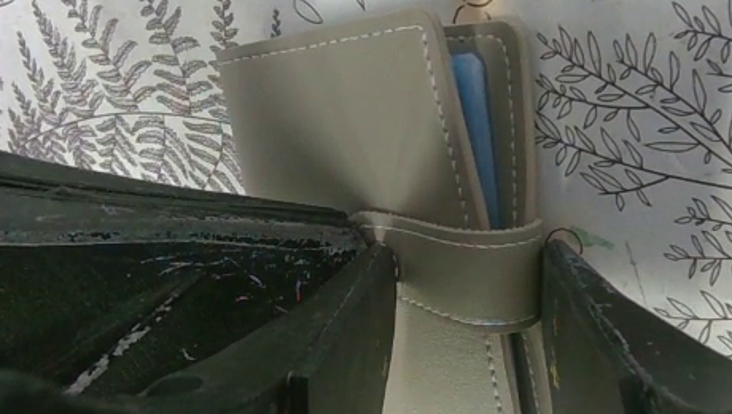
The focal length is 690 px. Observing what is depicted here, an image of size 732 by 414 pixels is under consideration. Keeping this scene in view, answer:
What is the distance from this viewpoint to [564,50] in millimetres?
133

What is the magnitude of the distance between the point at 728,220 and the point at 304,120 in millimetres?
92

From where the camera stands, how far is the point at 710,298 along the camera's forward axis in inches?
5.09

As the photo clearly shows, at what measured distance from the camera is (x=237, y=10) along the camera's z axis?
7.31 inches

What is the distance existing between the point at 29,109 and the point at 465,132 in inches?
7.48

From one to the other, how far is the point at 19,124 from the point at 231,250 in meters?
0.17

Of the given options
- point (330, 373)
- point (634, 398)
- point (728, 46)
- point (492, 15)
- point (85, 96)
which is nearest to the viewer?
point (634, 398)

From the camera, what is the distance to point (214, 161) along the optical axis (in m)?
0.21

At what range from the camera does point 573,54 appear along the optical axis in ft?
0.43

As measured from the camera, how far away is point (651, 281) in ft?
0.45

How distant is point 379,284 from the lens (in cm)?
12.5

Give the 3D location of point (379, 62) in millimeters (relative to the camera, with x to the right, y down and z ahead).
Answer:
(3, -29, 139)

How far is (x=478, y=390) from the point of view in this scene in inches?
6.04

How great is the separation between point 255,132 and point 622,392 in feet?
0.40

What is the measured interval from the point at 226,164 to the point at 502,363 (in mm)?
103

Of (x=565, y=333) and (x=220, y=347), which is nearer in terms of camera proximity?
(x=565, y=333)

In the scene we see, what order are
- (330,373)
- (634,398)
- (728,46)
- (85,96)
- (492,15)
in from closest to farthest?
(634,398) < (330,373) < (728,46) < (492,15) < (85,96)

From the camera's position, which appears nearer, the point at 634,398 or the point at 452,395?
the point at 634,398

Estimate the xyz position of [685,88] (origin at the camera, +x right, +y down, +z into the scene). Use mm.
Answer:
(59, -22, 120)

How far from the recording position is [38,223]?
4.66 inches

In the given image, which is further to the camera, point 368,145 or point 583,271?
point 368,145

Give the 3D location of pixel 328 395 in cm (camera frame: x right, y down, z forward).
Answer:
(-0.4, 2.2, 8.4)
